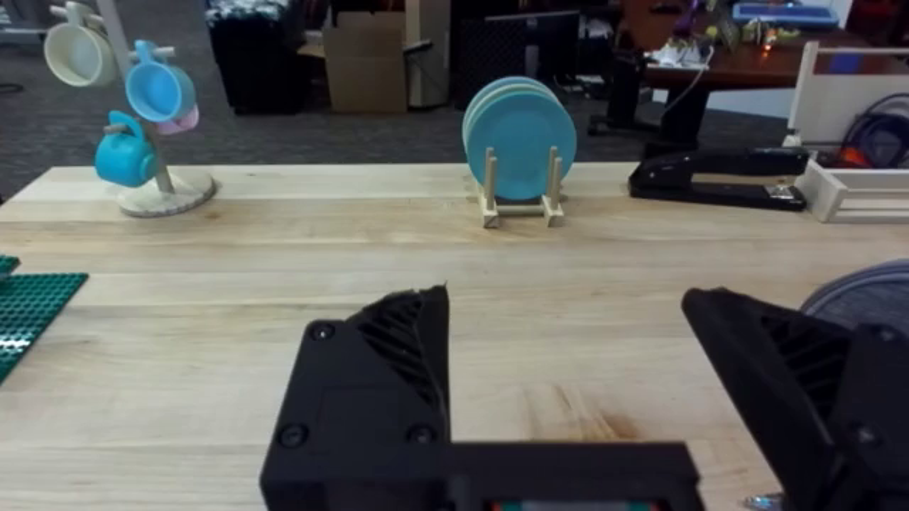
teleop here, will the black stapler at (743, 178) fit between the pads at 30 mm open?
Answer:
No.
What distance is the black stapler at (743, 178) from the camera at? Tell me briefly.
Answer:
Roughly 562 mm.
